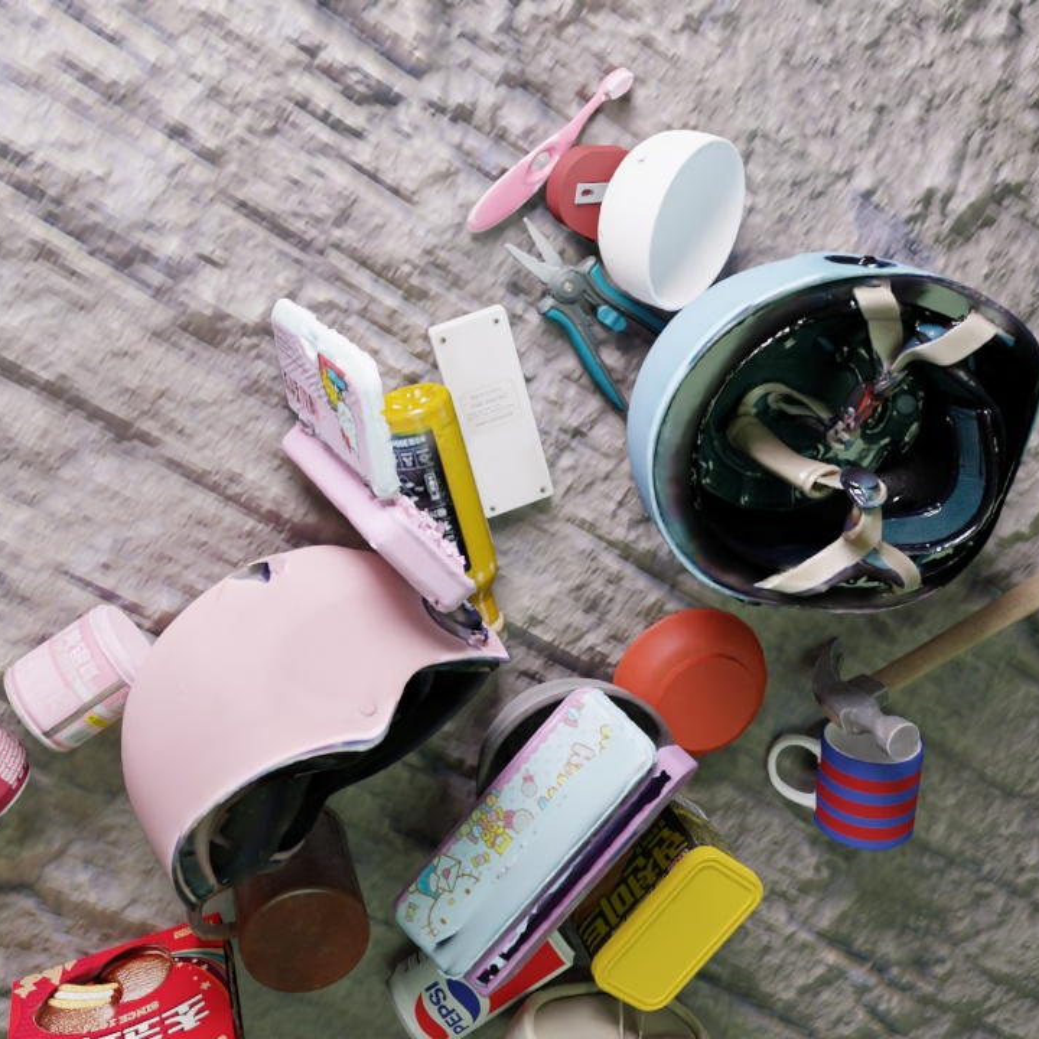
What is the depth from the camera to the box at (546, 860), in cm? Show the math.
Edge pixels: (639, 723), (429, 959)
Actual size parallel to the image plane ≈ 21.5 cm
Size in pixels = √((639 − 429)² + (959 − 723)²) = 316 px
Focal length ≈ 1320 px
Distance from the camera = focal length × actual size ÷ size in pixels = 1320 × 21.5 ÷ 316 = 89.8 cm
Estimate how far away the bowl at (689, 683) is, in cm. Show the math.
Edge pixels: (647, 627), (748, 726)
Actual size parallel to the image plane ≈ 10.4 cm
Size in pixels = √((748 − 647)² + (726 − 627)²) = 141 px
Distance from the camera = focal length × actual size ÷ size in pixels = 1320 × 10.4 ÷ 141 = 97.4 cm
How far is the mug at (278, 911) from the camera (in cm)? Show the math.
Edge pixels: (196, 935), (342, 823)
Actual size parallel to the image plane ≈ 12.7 cm
Size in pixels = √((342 − 196)² + (935 − 823)²) = 184 px
Distance from the camera = focal length × actual size ÷ size in pixels = 1320 × 12.7 ÷ 184 = 91.1 cm
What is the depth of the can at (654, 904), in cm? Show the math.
Edge pixels: (726, 843), (597, 986)
Actual size parallel to the image plane ≈ 14.3 cm
Size in pixels = √((726 − 597)² + (986 − 843)²) = 193 px
Distance from the camera = focal length × actual size ÷ size in pixels = 1320 × 14.3 ÷ 193 = 97.8 cm
